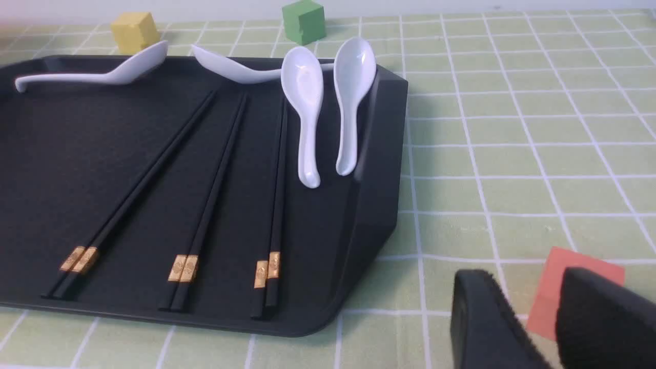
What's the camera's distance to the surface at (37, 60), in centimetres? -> Somewhere near 51.3 centimetres.
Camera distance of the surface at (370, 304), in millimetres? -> 267 millimetres, roughly.
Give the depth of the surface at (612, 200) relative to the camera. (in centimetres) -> I'd say 31.4 centimetres.
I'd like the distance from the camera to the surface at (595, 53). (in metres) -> Around 0.461 metres.
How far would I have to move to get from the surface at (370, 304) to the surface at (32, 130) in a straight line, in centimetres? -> Best guess: 36.3 centimetres.
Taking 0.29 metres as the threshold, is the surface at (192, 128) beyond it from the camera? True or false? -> True
